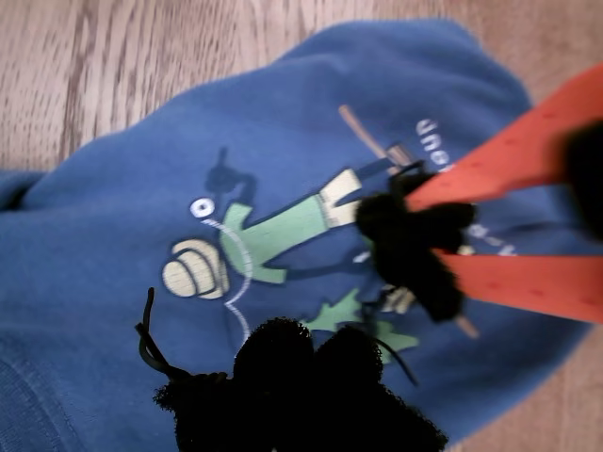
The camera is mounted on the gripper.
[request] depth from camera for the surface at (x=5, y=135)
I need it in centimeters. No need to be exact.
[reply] Approximately 13 centimeters.
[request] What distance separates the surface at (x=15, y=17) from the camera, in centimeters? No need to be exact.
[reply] I'd say 13 centimeters.
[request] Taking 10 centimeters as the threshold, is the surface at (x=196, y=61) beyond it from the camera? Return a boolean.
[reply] True
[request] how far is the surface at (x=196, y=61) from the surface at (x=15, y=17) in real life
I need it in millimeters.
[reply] 75 millimeters
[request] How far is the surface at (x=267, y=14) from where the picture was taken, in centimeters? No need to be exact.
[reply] Approximately 16 centimeters.
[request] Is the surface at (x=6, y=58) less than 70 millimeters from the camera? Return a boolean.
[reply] False
